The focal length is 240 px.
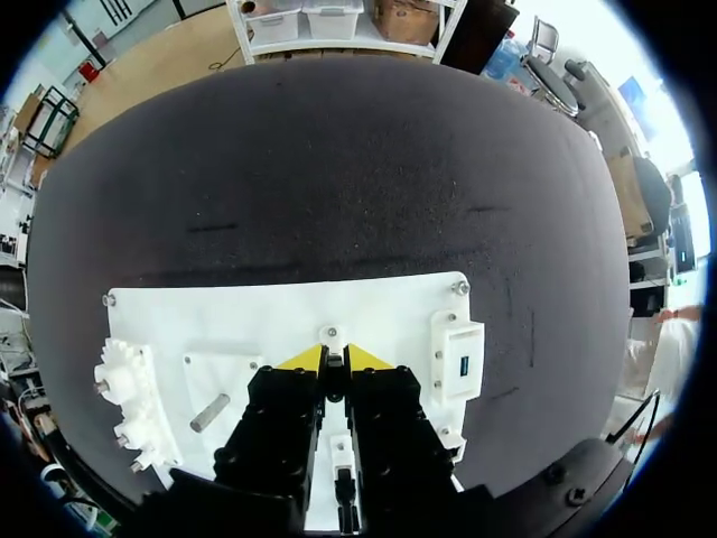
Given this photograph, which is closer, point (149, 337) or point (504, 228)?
point (149, 337)

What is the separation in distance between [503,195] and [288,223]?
17.6 centimetres

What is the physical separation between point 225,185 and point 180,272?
7.2 centimetres

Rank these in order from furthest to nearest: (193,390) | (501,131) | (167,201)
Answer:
(501,131) → (167,201) → (193,390)

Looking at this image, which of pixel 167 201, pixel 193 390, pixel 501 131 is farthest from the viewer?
pixel 501 131

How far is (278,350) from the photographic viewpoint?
13.5 cm

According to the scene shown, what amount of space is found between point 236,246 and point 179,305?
0.060 metres

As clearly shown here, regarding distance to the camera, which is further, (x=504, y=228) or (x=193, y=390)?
(x=504, y=228)

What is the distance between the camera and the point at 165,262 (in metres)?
0.142

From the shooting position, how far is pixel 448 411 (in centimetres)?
13.4

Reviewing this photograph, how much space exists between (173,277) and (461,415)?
0.236 metres

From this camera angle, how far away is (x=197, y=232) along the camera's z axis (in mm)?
146

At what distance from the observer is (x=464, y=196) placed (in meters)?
0.161

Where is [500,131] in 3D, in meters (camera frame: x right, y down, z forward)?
(0.155, -0.131, 0.174)

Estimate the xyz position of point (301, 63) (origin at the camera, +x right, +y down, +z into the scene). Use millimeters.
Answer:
(-43, -195, 168)

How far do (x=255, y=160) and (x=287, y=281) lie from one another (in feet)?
0.302

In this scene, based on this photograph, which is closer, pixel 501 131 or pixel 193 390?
pixel 193 390

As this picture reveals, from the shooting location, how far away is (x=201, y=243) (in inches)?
5.73

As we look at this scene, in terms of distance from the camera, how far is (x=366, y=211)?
155 millimetres

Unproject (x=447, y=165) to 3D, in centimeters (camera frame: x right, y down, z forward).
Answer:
(8.0, -7.6, 16.3)

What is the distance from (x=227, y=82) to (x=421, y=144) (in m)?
0.196

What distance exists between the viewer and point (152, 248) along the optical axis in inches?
5.60

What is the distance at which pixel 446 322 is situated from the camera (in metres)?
0.137
